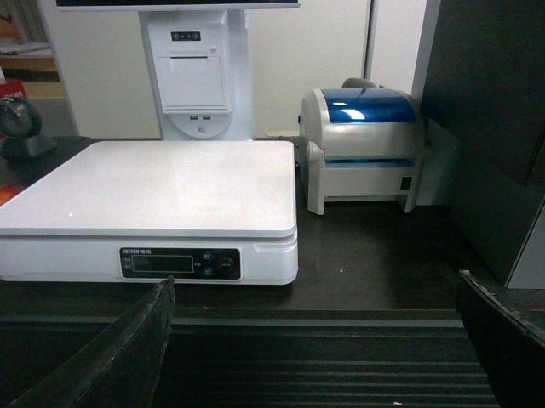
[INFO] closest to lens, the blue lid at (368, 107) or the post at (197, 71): the blue lid
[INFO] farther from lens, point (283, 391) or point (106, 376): point (283, 391)
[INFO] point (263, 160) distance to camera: 52.8 cm
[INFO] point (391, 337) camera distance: 40.5 cm
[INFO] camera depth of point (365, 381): 43.6 cm
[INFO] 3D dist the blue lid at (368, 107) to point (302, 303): 29.9 cm
